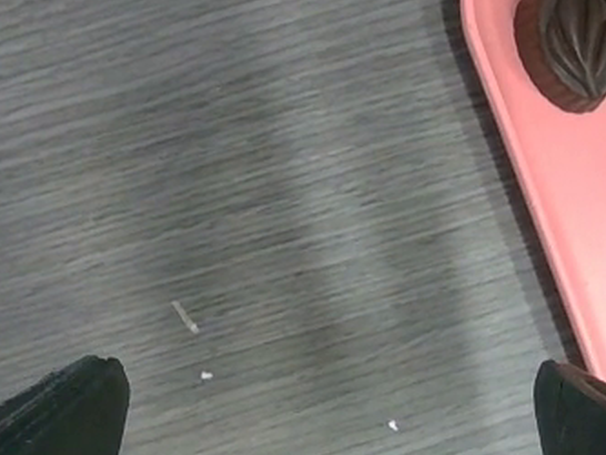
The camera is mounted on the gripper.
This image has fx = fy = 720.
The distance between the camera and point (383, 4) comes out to 20.0 cm.
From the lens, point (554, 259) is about 19.1 cm away.
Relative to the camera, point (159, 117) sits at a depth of 20.1 cm.
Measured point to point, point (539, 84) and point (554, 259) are 4.8 cm apart.
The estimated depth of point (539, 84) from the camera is 19.4 cm.
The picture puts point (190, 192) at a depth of 20.1 cm.
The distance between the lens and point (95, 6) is 20.0 cm.
